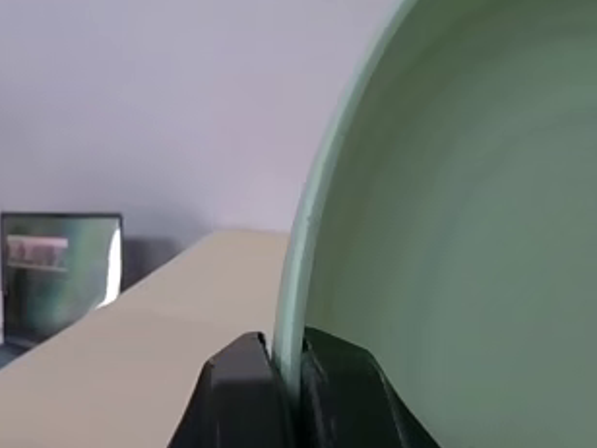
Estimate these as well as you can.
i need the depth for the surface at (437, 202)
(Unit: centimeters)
~13.0 centimeters.
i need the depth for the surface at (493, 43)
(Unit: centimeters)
~13.4 centimeters.
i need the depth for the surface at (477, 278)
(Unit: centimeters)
~13.2 centimeters.
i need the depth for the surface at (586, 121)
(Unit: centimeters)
~14.8 centimeters.
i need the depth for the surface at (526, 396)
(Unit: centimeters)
~13.3 centimeters.
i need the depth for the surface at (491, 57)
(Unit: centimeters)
~13.5 centimeters.
